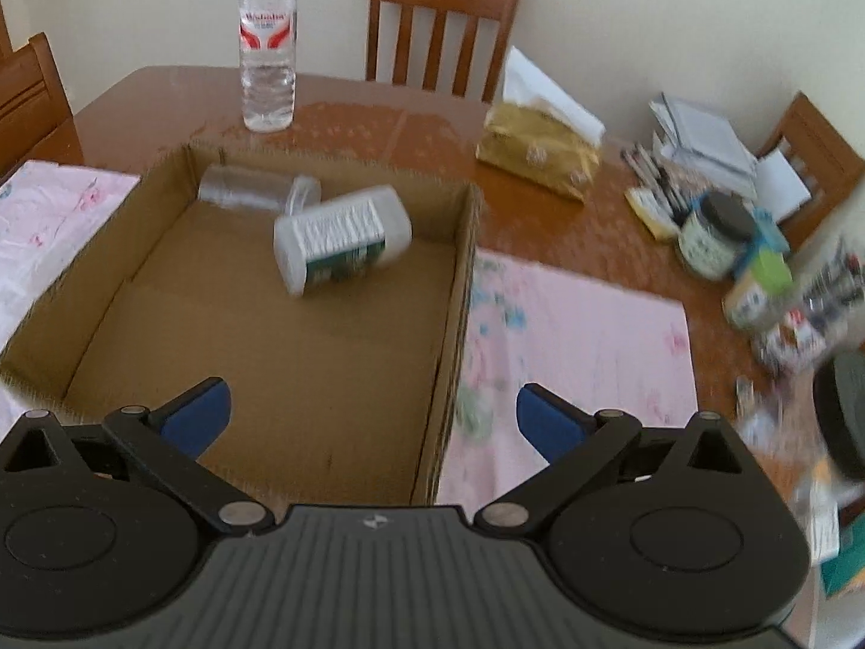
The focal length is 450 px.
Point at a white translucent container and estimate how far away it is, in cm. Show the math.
Pixel: (358, 231)
Opposite edges: (329, 200), (355, 275)
Span in the image = √((355 - 329)² + (275 - 200)²) = 79 px
Real span ≈ 5.3 cm
Distance = focal length × real span / span in the image = 450 × 5.3 / 79 = 30.2 cm
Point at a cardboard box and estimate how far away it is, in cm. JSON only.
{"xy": [341, 377], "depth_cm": 27.6}
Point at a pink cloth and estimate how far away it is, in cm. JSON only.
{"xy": [600, 345], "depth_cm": 32.0}
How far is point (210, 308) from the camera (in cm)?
30.0
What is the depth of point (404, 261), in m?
0.350
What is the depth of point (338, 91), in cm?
56.2
